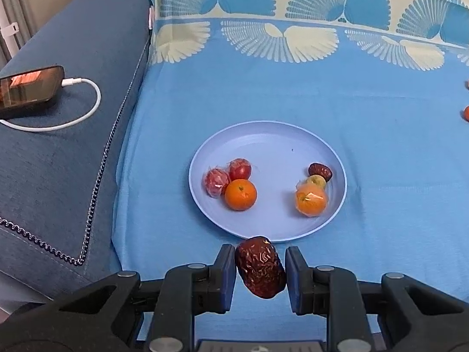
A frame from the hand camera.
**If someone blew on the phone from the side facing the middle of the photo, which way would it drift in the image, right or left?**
left

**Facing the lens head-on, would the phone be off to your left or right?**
right

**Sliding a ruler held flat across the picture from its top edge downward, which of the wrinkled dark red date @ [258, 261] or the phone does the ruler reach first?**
the phone

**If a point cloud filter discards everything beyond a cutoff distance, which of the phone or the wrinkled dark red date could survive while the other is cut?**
the wrinkled dark red date

